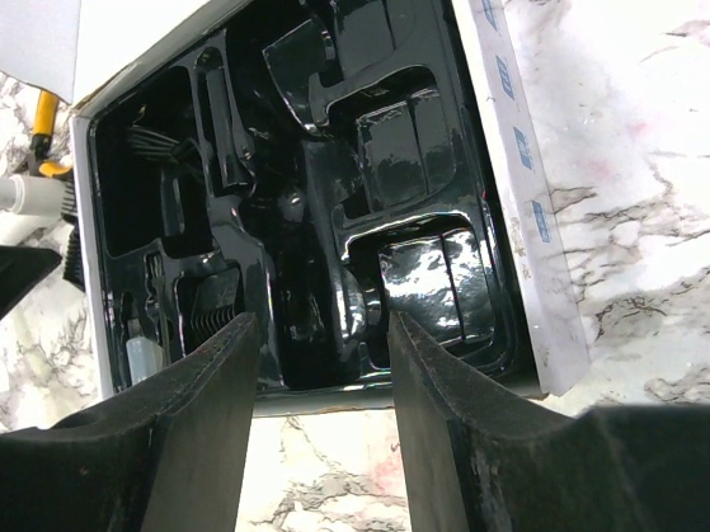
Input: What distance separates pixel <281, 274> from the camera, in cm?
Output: 23.0
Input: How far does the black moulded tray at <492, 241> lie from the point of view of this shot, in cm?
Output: 17.6
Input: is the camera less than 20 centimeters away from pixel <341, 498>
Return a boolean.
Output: false
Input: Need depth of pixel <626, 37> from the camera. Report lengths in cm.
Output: 19.7
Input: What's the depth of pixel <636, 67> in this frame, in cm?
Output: 19.5
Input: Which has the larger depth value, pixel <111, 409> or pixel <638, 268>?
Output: pixel <638, 268>
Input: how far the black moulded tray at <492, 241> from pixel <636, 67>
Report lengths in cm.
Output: 9.6
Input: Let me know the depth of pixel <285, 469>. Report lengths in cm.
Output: 30.1
